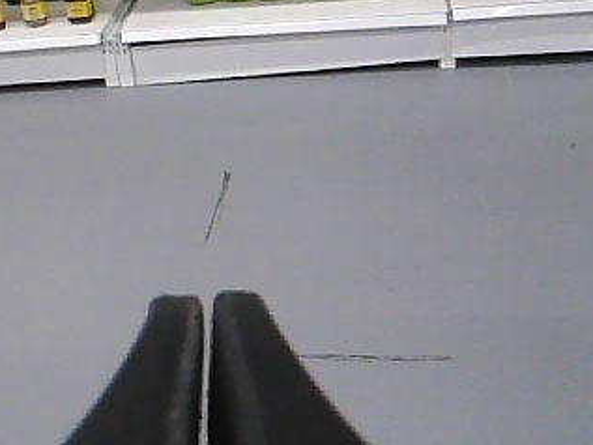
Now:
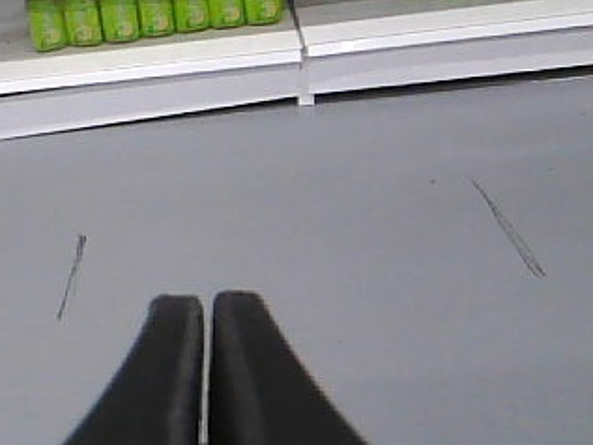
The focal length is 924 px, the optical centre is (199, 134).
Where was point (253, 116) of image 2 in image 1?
[395, 76]
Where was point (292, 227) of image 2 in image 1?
[428, 177]
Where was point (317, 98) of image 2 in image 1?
[458, 61]
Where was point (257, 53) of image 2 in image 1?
[402, 14]
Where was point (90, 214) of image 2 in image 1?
[235, 153]
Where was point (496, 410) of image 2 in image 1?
out of view
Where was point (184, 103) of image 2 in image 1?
[328, 60]
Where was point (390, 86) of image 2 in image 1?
[533, 55]
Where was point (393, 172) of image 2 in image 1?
[532, 134]
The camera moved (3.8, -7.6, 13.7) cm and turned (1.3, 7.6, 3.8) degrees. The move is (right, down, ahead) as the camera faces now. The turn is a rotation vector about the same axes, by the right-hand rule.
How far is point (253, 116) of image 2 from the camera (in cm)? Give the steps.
In image 1: (395, 76)
Lens distortion: small
Without the rotation = (395, 76) rotated by (-1.3, -7.6, -3.8) degrees = (266, 89)
Parallax in y = 89 - 116 = -27 px
Pixels from centre = 89 - 134 = -45 px
Depth = (focal length * move down - pixels from centre * move ahead) / parallax = (924 * (-7.6) - (-45) * 13.7) / (-27) = (-7022.4 - (-616.5)) / (-27) = -6405.9 / (-27) = 237.3 cm
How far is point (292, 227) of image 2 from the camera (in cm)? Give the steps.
In image 1: (428, 177)
Lens distortion: small
Without the rotation = (428, 177) rotated by (-1.3, -7.6, -3.8) degrees = (305, 186)
Parallax in y = 186 - 227 = -41 px
Pixels from centre = 186 - 134 = 52 px
Depth = (focal length * move down - pixels from centre * move ahead) / parallax = (924 * (-7.6) - 52 * 13.7) / (-41) = (-7022.4 - 712.4) / (-41) = -7734.8 / (-41) = 188.7 cm
